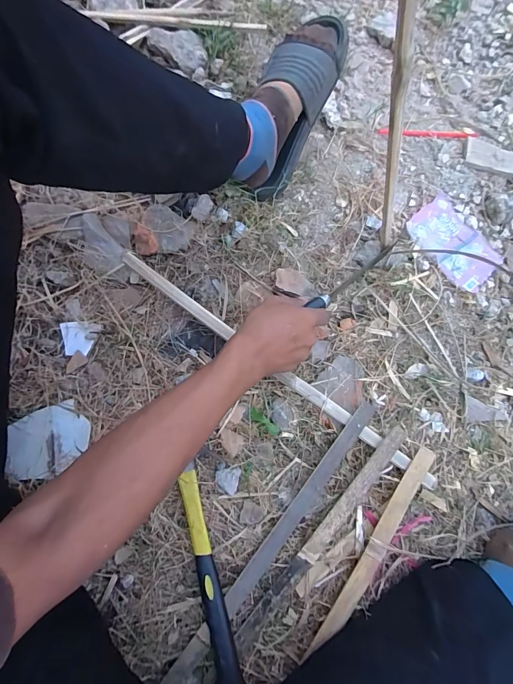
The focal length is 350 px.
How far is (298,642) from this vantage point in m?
0.393

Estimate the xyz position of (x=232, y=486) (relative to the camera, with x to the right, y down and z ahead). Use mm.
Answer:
(-30, 178, 430)

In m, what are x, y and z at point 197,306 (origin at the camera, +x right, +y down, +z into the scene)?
(-0.082, -0.049, 0.480)

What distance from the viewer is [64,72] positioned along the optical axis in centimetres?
25.9

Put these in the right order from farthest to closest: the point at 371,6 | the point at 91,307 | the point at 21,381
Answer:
the point at 371,6 > the point at 91,307 > the point at 21,381

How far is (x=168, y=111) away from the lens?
334 millimetres

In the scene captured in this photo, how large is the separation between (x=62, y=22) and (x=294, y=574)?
56.2cm

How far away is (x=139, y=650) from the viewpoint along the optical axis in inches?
15.19

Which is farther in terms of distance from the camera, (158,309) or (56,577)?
(158,309)

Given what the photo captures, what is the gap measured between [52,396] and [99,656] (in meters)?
0.287

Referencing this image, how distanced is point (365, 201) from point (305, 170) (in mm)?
115

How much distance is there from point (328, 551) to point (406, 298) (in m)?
0.369

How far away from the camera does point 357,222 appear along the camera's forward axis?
576 mm

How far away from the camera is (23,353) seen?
48.3 centimetres

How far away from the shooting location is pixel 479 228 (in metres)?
0.595

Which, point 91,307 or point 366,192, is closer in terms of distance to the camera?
point 91,307

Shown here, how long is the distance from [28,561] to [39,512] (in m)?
0.036

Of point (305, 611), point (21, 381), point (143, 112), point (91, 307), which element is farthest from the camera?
point (91, 307)

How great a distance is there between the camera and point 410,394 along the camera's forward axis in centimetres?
49.3

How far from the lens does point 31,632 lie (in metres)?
0.332

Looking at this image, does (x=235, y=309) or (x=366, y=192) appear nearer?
(x=235, y=309)

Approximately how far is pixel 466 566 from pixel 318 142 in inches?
25.75

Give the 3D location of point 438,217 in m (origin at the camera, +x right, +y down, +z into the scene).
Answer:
(0.307, -0.210, 0.588)
